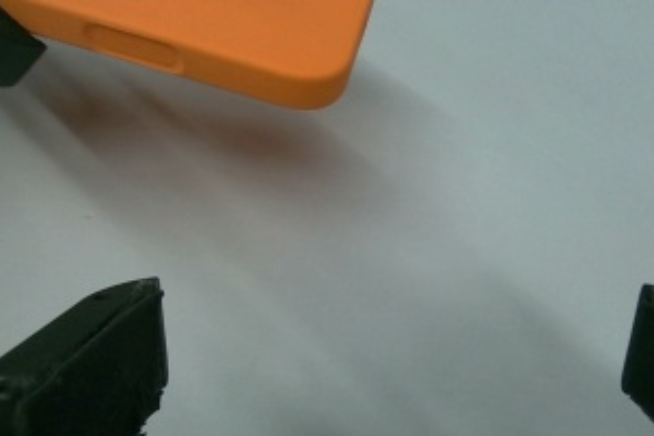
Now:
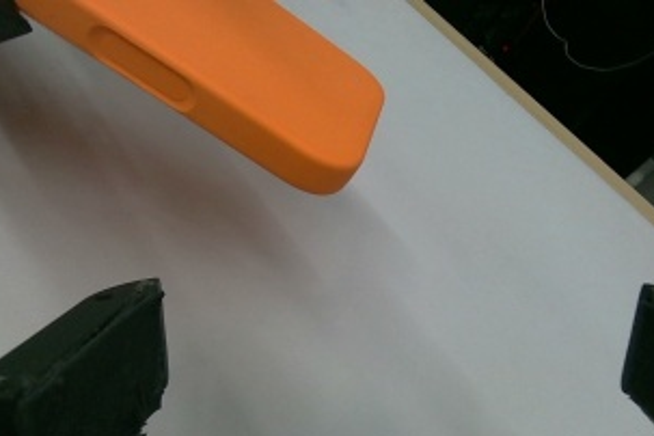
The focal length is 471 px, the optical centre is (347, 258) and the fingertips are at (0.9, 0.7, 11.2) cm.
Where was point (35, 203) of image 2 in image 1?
[112, 184]
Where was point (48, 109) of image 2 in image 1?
[100, 99]
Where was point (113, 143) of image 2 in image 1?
[161, 112]
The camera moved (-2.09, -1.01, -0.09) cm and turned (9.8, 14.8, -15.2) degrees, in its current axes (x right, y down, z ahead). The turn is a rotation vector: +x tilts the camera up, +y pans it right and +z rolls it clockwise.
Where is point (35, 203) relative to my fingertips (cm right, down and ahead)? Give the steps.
In image 1: (112, 184)
Lens distortion: small
Without the rotation = (112, 184) rotated by (-9.8, -14.8, 15.2) degrees = (-33, 173)
Disparity in x = -33 - 35 = -68 px
Pixels from centre = -33 - 347 = -380 px
Depth = (focal length * move right - pixels from centre * move ahead) / disparity = (471 * (-2.09) - (-380) * (-0.09)) / (-68) = (-984.39 - 34.2) / (-68) = -1018.59 / (-68) = 15.0 cm
Right of the camera: about -10.1 cm
Down from the camera: about -1.8 cm
Offset = (right, down, depth) - fingertips = (-10.1, -1.8, 15.0) - (0.9, 0.7, 11.2) = (-11.0, -2.5, 3.8) cm
Would closing now pinch that exact spot? no
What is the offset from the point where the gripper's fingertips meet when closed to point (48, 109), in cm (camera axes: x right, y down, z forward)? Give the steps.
In image 1: (100, 99)
Lens distortion: small
Without the rotation = (100, 99) rotated by (-9.8, -14.8, 15.2) degrees = (-10, 83)
Disparity in x = -10 - 48 = -58 px
Pixels from centre = -10 - 347 = -357 px
Depth = (focal length * move right - pixels from centre * move ahead) / disparity = (471 * (-2.09) - (-357) * (-0.09)) / (-58) = (-984.39 - 32.13) / (-58) = -1016.52 / (-58) = 17.5 cm
Right of the camera: about -11.2 cm
Down from the camera: about -5.7 cm
Offset = (right, down, depth) - fingertips = (-11.2, -5.7, 17.5) - (0.9, 0.7, 11.2) = (-12.1, -6.4, 6.3) cm
Would closing now pinch that exact spot? no
